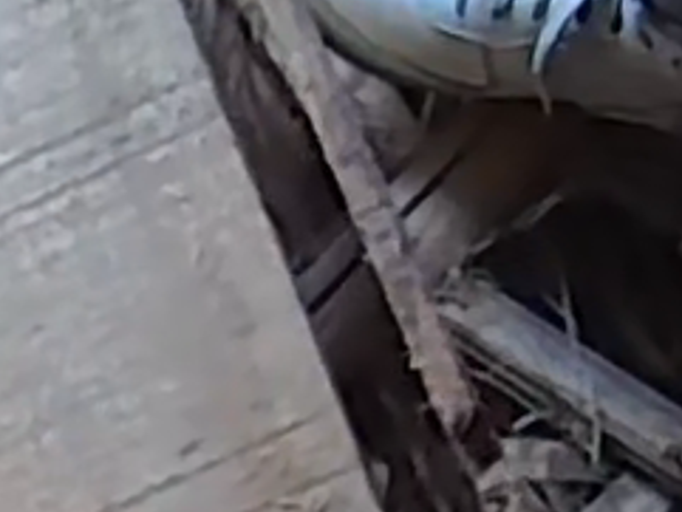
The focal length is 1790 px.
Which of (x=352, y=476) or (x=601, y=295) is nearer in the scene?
(x=352, y=476)

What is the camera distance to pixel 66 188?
34.2 centimetres

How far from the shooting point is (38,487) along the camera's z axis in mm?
328

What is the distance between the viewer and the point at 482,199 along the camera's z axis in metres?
0.696

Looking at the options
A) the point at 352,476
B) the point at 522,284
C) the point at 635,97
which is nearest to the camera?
the point at 352,476

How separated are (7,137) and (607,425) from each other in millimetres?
370

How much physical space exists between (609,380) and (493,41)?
13.6cm

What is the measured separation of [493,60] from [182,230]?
33.4 cm

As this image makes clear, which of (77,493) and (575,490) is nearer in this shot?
(77,493)

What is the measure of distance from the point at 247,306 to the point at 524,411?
0.362 m

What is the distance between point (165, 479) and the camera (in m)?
0.324

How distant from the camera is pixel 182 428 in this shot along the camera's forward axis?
32.6 centimetres

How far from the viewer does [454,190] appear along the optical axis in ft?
2.281

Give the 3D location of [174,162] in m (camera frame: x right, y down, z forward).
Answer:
(-0.031, -0.018, 0.340)

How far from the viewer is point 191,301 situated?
33.2 centimetres

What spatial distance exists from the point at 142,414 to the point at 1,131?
6.4 centimetres

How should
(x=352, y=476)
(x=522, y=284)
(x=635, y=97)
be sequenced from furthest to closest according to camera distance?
(x=522, y=284) > (x=635, y=97) > (x=352, y=476)

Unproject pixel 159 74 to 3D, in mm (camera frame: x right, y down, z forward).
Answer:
(-35, -35, 345)

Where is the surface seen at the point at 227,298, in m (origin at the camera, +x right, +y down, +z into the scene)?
(-0.021, 0.008, 0.331)

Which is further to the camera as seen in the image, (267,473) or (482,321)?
(482,321)

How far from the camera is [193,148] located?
13.40 inches

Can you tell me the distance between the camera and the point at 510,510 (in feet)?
1.048

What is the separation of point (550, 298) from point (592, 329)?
2.8 centimetres
